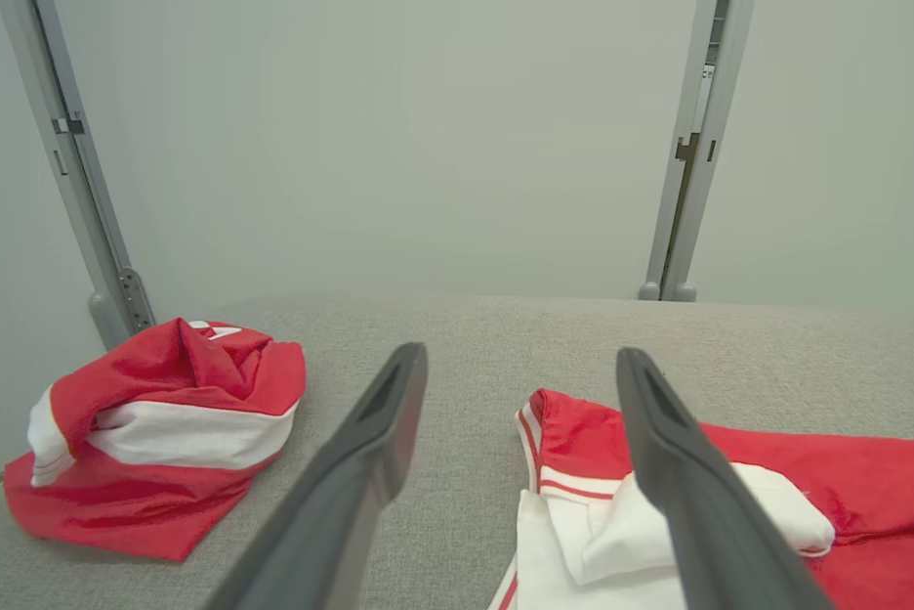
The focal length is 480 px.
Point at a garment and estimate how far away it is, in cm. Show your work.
Position in the image: (161, 423)
Endpoints: (131, 554), (175, 320)
Apparent size = √((175 - 131)² + (554 - 320)²) = 238 px
Physical size ≈ 12.3 cm
Depth = focal length × physical size / apparent size = 480 × 12.3 / 238 = 24.8 cm
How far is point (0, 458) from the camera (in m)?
0.593
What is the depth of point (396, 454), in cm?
8.4
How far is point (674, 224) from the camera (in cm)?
88.2
